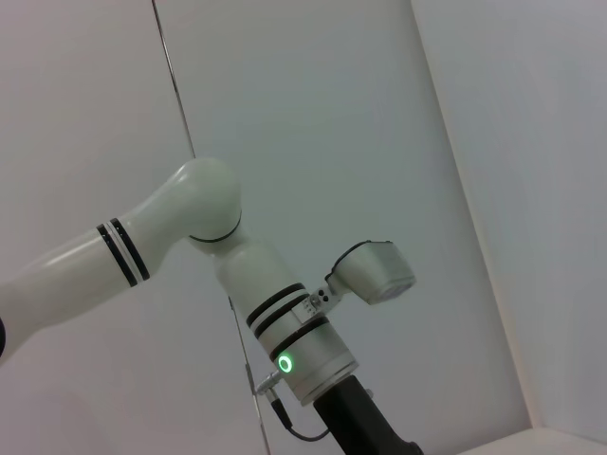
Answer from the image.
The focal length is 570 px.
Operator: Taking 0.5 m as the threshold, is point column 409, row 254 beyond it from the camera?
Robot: Yes
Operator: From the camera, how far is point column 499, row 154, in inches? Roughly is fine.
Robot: Around 32 in
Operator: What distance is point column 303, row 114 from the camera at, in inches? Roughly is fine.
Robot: Around 34 in
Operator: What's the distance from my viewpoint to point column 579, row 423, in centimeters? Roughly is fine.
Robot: Around 77 cm
